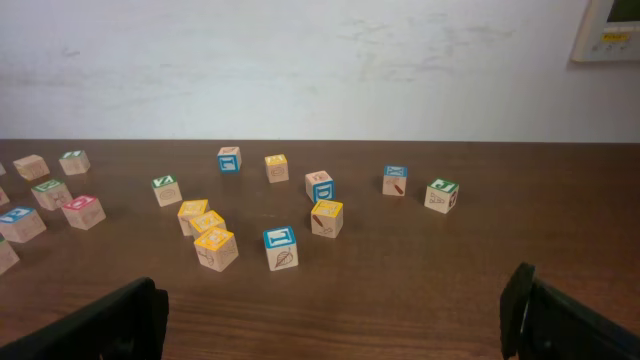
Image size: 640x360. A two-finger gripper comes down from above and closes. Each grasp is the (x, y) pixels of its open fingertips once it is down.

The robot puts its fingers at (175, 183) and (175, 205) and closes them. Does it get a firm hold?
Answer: Yes

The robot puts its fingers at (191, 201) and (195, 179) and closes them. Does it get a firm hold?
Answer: No

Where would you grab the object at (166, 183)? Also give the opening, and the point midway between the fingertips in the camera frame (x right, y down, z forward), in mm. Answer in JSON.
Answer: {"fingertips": [[139, 203], [194, 194]], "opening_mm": 74, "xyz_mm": [-210, 28, 454]}

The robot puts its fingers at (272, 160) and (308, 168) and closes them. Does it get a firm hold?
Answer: No

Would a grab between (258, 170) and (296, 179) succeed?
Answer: Yes

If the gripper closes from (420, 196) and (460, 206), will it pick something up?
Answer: Yes

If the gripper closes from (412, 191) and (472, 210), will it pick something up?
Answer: Yes

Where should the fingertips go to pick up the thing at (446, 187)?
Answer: [[421, 193], [460, 207]]

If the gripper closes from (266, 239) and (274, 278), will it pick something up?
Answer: Yes

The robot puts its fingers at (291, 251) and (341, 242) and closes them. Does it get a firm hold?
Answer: No

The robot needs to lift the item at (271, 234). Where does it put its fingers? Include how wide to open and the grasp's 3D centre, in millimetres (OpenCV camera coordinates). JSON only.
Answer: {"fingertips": [[256, 259], [305, 251]], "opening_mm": 53, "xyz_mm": [-38, 81, 346]}

